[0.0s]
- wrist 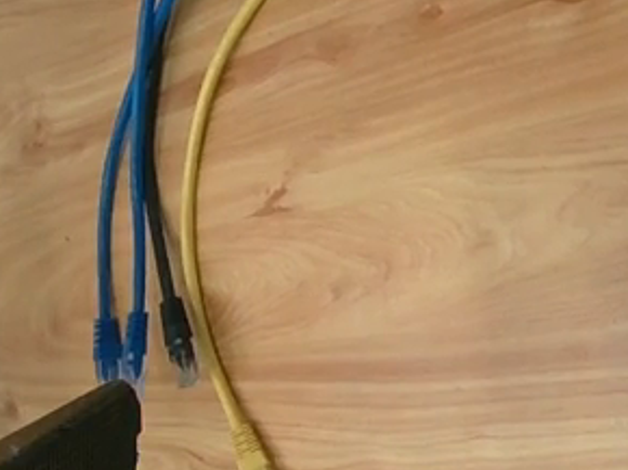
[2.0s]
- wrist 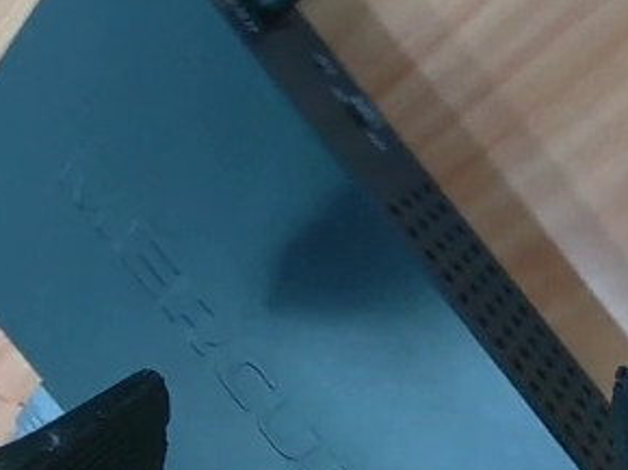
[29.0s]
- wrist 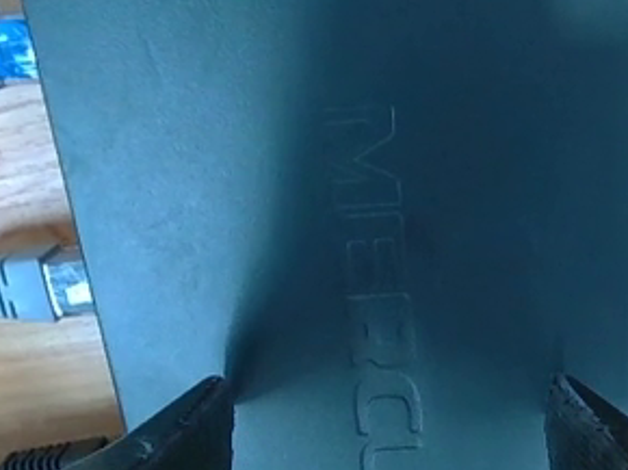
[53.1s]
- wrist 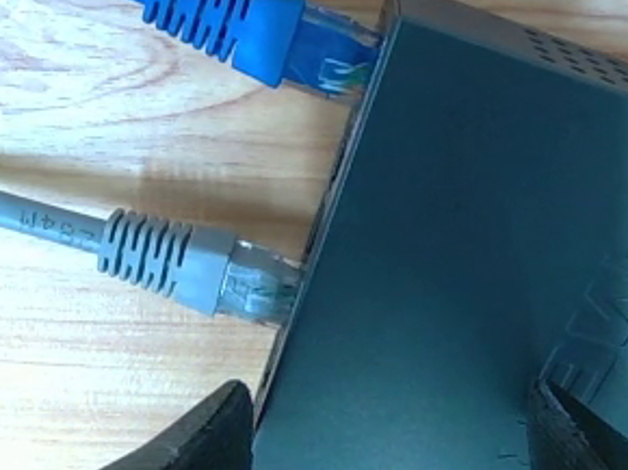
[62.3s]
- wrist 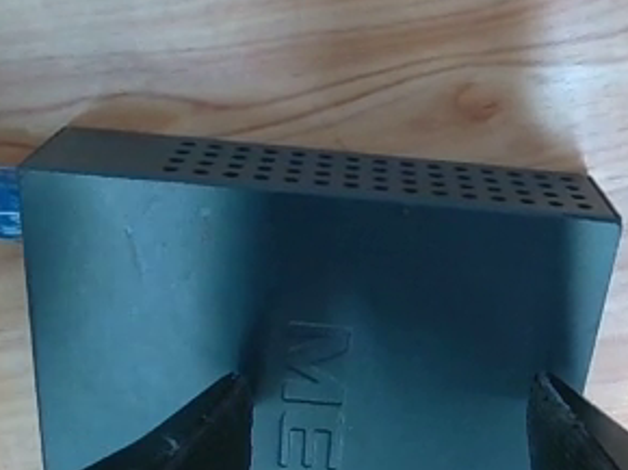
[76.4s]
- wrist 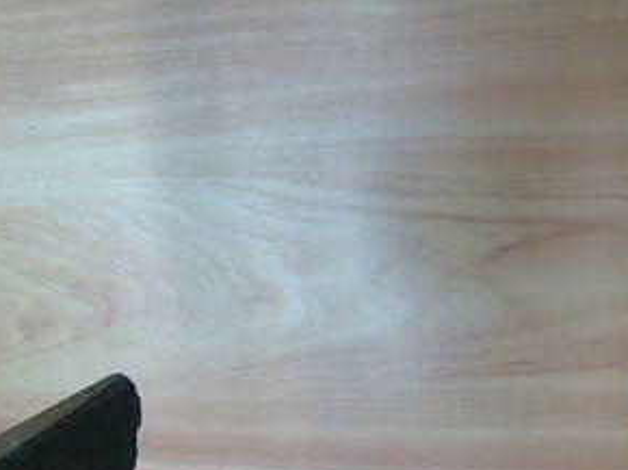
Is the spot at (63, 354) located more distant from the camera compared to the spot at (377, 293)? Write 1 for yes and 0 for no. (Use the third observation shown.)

1

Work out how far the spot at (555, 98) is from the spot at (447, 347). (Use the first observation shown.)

Looks like 4.0in.

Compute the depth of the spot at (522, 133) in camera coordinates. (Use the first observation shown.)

Close to 11.8in.

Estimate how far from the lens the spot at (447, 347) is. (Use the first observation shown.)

Its depth is about 12.7in.

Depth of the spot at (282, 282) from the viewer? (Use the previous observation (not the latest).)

Depth: 5.6in.

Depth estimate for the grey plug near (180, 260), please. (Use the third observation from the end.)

Maybe 5.8in.

